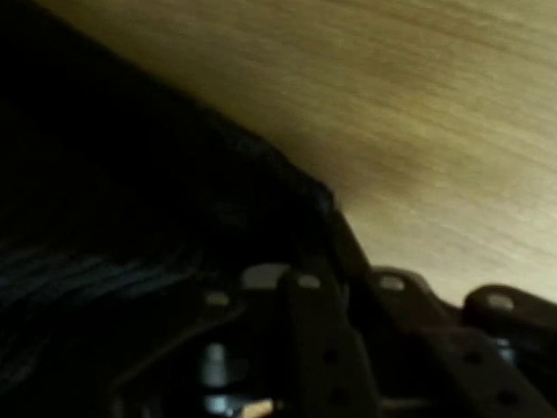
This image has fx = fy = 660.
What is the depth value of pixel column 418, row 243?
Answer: 18.0 centimetres
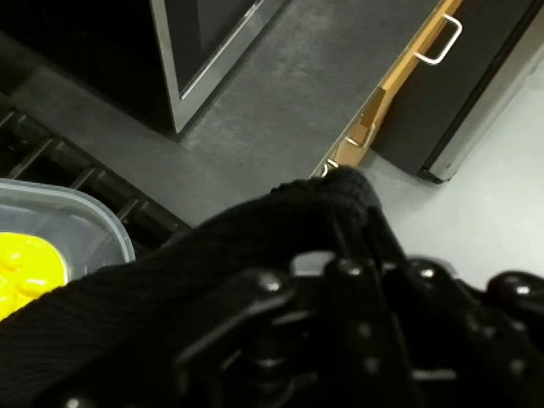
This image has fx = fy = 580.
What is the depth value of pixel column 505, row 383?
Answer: 8.8 centimetres
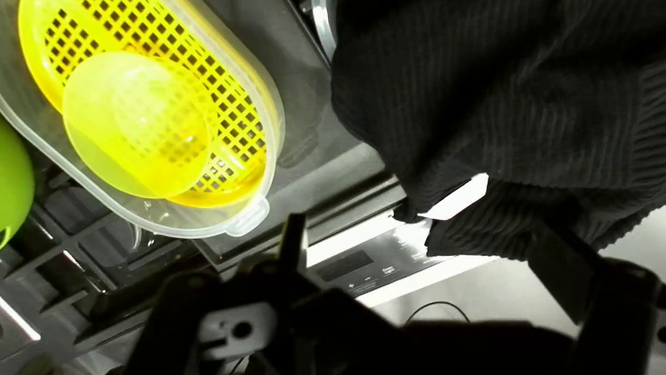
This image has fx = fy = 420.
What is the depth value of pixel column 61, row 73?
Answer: 36.8 centimetres
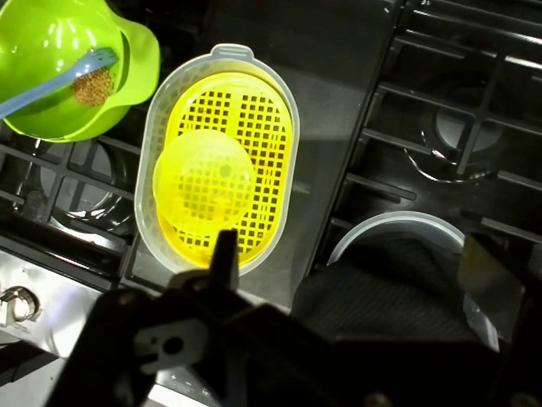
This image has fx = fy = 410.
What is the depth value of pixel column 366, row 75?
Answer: 52.4 centimetres
